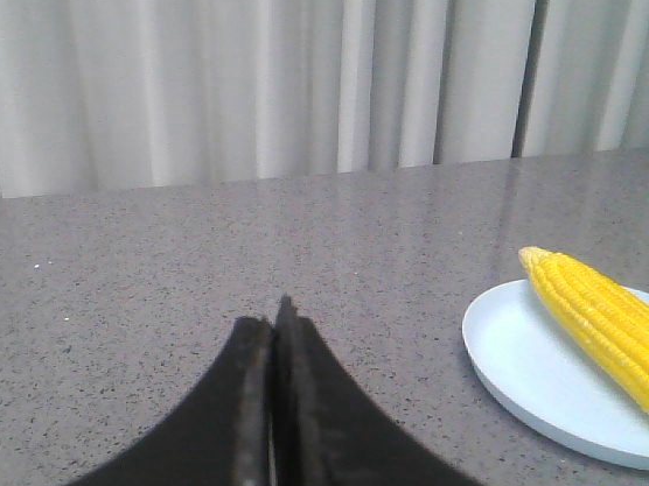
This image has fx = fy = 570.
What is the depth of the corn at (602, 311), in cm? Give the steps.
Real size ≈ 4.9 cm
Edge pixels: (575, 339), (624, 290)
Size in pixels = √((624 - 575)² + (339 - 290)²) = 69 px
Distance = focal length · real size / size in pixels = 570 · 4.9 / 69 = 40.5 cm
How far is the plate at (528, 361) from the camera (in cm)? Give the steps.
Real size ≈ 14.7 cm
Edge pixels: (475, 299), (625, 465)
Size in pixels = √((625 - 475)² + (465 - 299)²) = 224 px
Distance = focal length · real size / size in pixels = 570 · 14.7 / 224 = 37.4 cm
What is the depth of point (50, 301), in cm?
48.6
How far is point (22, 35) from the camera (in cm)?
62.8
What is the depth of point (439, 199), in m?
0.661
